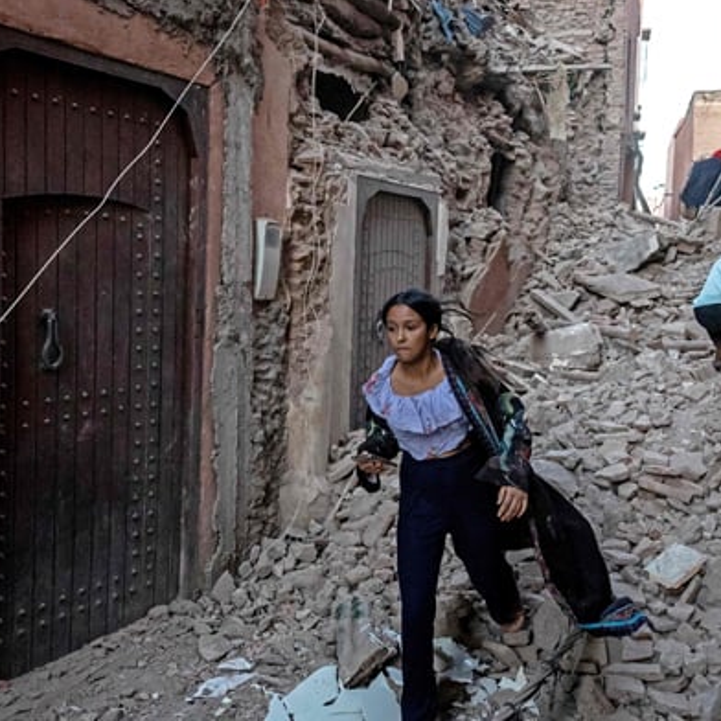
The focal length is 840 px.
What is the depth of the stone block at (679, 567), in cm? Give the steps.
Edges: (654, 583), (696, 549)
Actual size: about 27.2 cm
Size in pixels = sqrt((696 - 654)^2 + (583 - 549)^2) = 54 px
Distance from the camera = focal length * actual size / size in pixels = 840 * 27.2 / 54 = 423.1 cm
